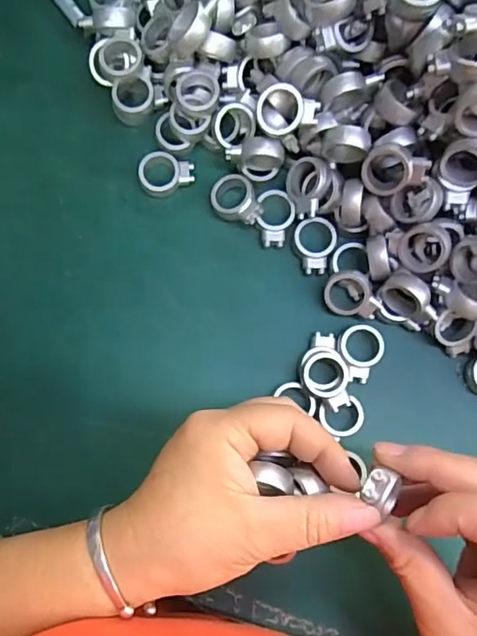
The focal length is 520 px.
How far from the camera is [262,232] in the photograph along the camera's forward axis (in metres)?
0.33

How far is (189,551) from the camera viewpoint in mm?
196

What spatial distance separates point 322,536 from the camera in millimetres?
208

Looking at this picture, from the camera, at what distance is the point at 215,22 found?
1.034 ft

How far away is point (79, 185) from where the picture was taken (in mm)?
331

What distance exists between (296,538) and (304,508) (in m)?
0.01

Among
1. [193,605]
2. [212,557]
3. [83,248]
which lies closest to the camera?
[212,557]

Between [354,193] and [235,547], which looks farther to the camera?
[354,193]

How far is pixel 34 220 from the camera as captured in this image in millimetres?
324

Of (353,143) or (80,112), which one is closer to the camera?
(353,143)

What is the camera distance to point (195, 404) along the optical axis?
314mm

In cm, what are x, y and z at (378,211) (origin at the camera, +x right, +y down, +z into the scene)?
(7.8, -5.9, 31.3)

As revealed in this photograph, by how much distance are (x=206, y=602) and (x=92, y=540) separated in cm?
11.0

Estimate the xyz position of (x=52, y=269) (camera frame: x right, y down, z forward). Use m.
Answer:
(-0.117, -0.029, 0.317)

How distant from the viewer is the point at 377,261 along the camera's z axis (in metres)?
0.32

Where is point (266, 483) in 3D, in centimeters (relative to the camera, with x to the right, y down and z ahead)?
(1.2, 7.3, 22.2)

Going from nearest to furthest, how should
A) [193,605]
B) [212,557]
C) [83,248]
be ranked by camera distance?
[212,557]
[193,605]
[83,248]

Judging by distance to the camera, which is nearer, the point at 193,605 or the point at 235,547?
the point at 235,547

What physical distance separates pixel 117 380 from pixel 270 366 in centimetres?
9.4

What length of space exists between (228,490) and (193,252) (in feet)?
0.55

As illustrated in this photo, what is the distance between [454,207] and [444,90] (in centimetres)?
6.0

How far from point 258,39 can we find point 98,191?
126 millimetres

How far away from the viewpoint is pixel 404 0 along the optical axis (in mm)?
283
